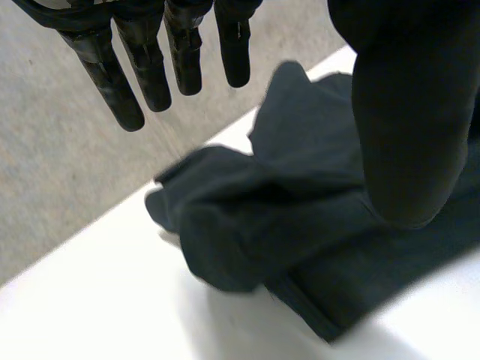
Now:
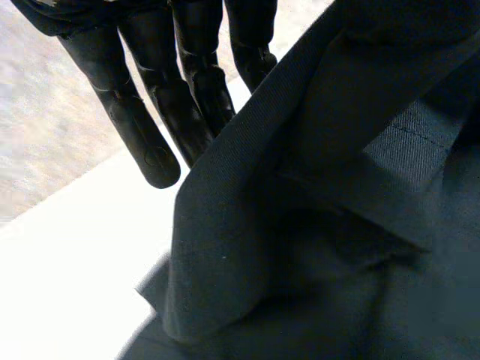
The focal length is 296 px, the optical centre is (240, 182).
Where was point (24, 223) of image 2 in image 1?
[38, 268]
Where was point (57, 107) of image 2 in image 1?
[70, 161]
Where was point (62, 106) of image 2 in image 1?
[74, 160]
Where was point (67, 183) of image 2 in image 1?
[78, 228]
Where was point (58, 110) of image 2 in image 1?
[70, 163]
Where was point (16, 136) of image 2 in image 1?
[33, 188]
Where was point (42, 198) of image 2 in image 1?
[55, 244]
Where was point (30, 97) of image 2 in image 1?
[47, 154]
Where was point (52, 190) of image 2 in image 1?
[65, 235]
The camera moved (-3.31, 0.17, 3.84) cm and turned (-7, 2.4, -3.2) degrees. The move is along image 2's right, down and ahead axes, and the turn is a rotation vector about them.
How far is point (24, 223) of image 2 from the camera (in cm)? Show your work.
Same point in image 1: (38, 268)
Lens distortion: small
Without the rotation = (38, 268) rotated by (7, -2.4, 3.2) degrees = (21, 220)
Disparity in x = 21 - 24 = -3 px, too small to triangulate
Estimated depth ~ 51.9 cm
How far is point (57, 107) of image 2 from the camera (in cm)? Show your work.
Same point in image 1: (70, 161)
Lens distortion: small
Without the rotation = (70, 161) rotated by (7, -2.4, 3.2) degrees = (52, 113)
Disparity in y = 113 - 107 = 6 px, too small to triangulate
Estimated depth ~ 53.6 cm
